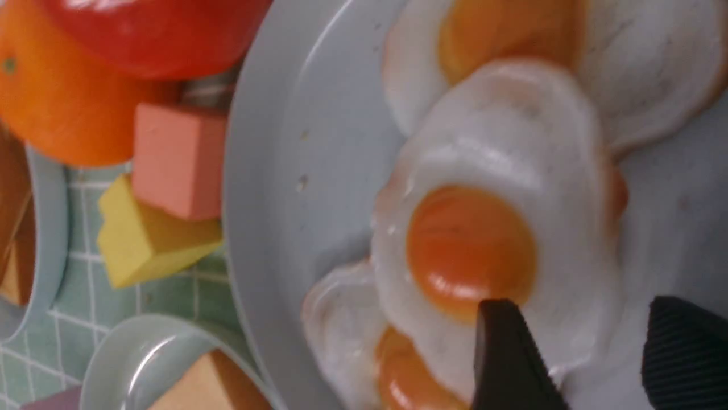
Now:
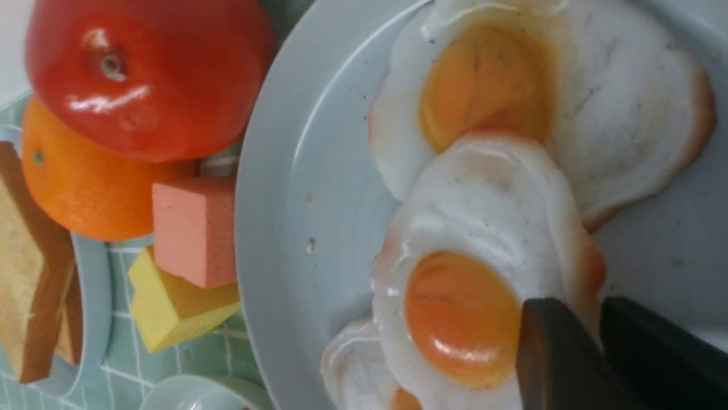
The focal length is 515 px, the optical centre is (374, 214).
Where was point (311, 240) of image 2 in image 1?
[303, 179]
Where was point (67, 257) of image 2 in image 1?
[23, 190]
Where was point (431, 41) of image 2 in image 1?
out of view
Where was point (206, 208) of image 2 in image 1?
[197, 132]
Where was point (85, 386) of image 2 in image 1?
[29, 332]
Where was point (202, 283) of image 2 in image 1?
[185, 214]
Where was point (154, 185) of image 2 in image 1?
[140, 106]
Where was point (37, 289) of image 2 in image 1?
out of view
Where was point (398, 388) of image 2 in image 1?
[386, 331]
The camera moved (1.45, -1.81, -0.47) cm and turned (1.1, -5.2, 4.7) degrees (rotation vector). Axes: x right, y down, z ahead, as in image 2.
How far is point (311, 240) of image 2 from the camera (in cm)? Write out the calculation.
Match in image 1: (303, 179)
Lens distortion: small
Without the rotation = (303, 179) rotated by (-1.1, 5.2, -4.7) degrees = (348, 193)
Parallax in y = 193 − 240 = -47 px
Pixels from centre = 193 − 214 = -21 px
Depth = (focal length × move down − pixels from centre × move ahead) ÷ parallax = (515 × (-1.81) − (-21) × (-0.47)) ÷ (-47) = (-932.15 − 9.87) ÷ (-47) = -942.02 ÷ (-47) = 20.0 cm
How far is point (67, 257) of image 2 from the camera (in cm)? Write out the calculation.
Match in image 1: (23, 190)
Lens distortion: small
Without the rotation = (23, 190) rotated by (-1.1, 5.2, -4.7) degrees = (87, 226)
Parallax in y = 226 − 257 = -31 px
Pixels from centre = 226 − 214 = 12 px
Depth = (focal length × move down − pixels from centre × move ahead) ÷ parallax = (515 × (-1.81) − 12 × (-0.47)) ÷ (-31) = (-932.15 − (-5.64)) ÷ (-31) = -926.51 ÷ (-31) = 29.9 cm
